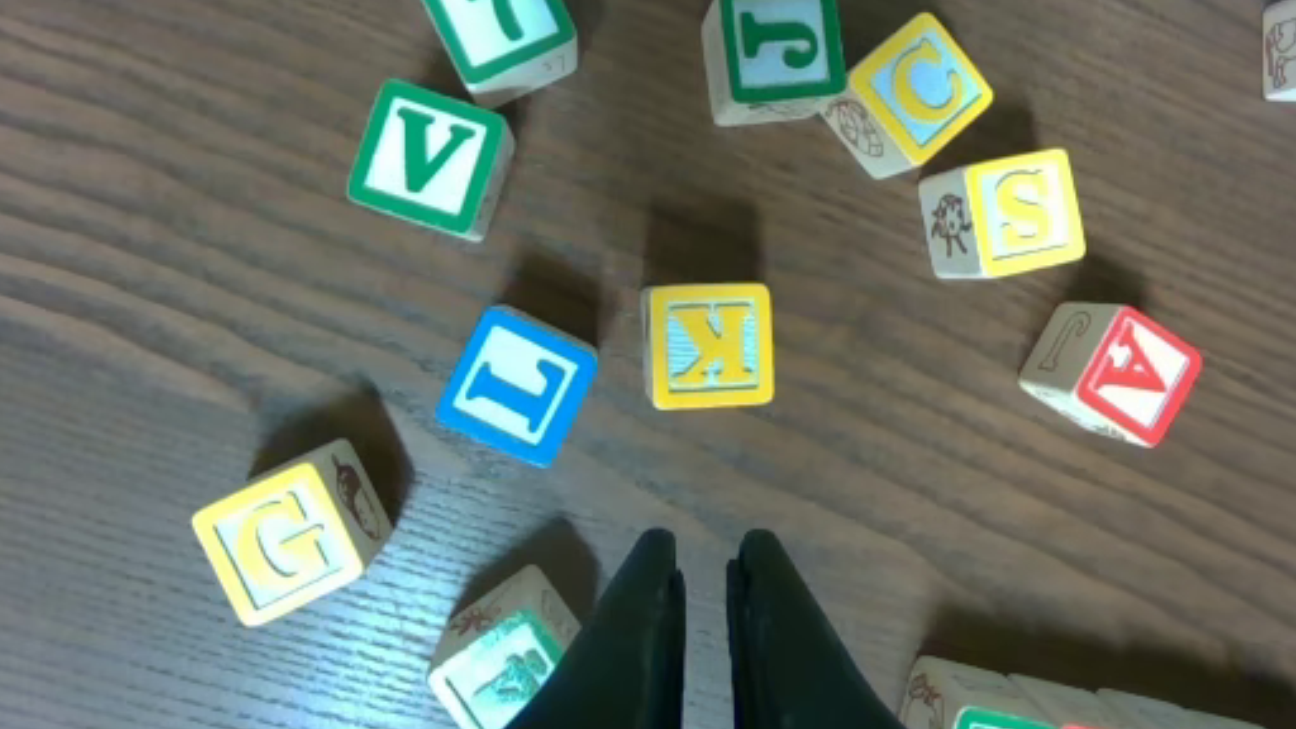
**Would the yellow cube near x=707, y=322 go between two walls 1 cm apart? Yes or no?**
No.

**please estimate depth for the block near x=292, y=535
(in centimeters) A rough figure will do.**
That's 19 cm.

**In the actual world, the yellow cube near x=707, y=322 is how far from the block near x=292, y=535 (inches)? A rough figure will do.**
roughly 4 in

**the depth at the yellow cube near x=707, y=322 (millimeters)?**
Estimated at 202 mm.

